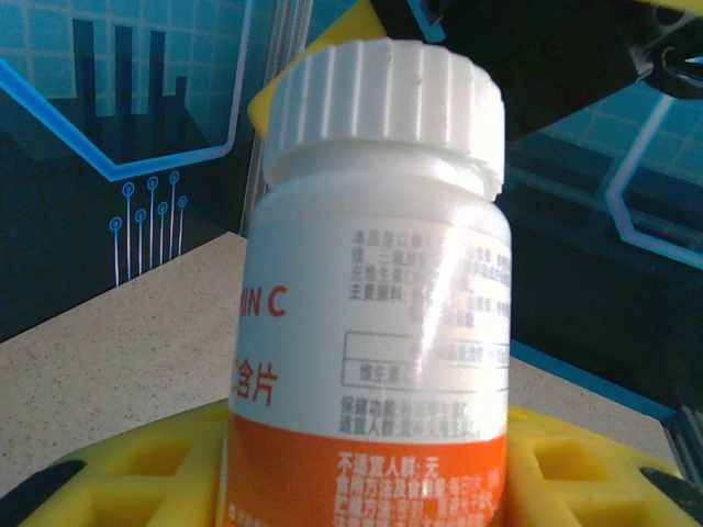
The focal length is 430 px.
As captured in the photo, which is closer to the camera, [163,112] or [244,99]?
[163,112]

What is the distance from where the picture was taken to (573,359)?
0.649 metres

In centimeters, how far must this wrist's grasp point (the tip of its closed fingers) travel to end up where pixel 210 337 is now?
43.7

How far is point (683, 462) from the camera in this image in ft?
1.713

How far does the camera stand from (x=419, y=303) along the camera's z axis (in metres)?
0.051

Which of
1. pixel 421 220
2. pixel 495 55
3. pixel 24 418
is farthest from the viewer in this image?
pixel 24 418

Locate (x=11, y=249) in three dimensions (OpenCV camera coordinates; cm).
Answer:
(-31.2, -1.2, 38.9)

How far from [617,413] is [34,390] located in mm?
674

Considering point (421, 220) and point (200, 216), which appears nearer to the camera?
point (421, 220)

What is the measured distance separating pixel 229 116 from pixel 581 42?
56.7 cm

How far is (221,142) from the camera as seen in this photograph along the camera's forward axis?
61.3cm

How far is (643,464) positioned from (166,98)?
21.44 inches

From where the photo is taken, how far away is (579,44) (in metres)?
0.113

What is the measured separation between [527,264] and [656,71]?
52.3 centimetres

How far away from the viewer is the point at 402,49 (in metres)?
0.058

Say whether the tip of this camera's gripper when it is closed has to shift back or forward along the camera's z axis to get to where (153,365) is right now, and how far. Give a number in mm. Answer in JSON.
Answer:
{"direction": "forward", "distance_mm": 345}

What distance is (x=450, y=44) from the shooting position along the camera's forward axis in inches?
5.51

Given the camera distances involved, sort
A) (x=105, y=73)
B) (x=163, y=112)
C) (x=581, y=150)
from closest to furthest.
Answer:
(x=105, y=73), (x=163, y=112), (x=581, y=150)

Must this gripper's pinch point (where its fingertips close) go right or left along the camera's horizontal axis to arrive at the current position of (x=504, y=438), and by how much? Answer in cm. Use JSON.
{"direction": "right", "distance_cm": 2.1}

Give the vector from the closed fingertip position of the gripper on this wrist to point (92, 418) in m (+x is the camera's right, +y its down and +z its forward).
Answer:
(-0.227, 0.102, 0.276)

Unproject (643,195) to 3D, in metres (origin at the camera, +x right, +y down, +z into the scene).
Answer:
(0.374, -0.086, 0.542)

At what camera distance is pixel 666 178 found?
527 millimetres

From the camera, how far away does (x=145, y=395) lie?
404 millimetres

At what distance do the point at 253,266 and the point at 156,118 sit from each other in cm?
50.4

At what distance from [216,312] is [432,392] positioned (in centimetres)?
52.0

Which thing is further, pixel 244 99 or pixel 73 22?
pixel 244 99

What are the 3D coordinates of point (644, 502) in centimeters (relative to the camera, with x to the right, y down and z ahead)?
(3.9, 3.2, 5.6)
